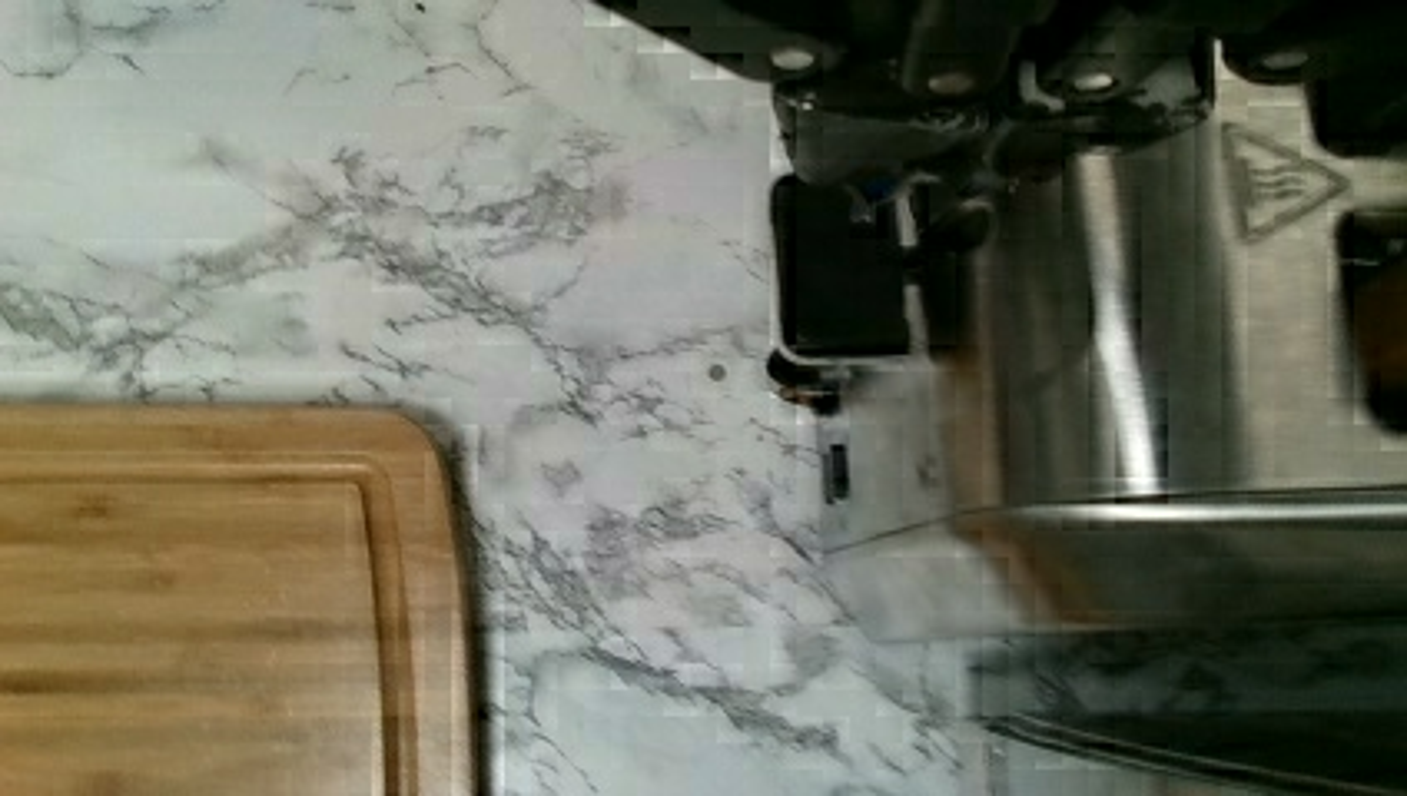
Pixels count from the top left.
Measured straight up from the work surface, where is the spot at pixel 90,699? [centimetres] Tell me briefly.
It's 1.9 cm up.

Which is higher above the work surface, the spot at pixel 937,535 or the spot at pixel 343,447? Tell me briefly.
It's the spot at pixel 937,535.

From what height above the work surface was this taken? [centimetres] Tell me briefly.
The camera is at 34.7 cm.

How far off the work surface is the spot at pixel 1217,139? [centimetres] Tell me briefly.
Its height is 18.9 cm.

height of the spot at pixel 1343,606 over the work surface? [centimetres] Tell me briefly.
It's 16.9 cm up.

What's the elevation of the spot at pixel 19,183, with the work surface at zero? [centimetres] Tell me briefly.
Its height is 0.0 cm.

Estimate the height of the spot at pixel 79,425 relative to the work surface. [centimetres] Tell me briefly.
It's 1.9 cm up.

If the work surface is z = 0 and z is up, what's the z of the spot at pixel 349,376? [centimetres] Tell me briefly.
Its height is 0.0 cm.

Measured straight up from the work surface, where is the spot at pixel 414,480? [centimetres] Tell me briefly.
It's 1.9 cm up.

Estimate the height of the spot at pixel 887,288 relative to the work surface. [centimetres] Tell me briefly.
Its height is 15.3 cm.

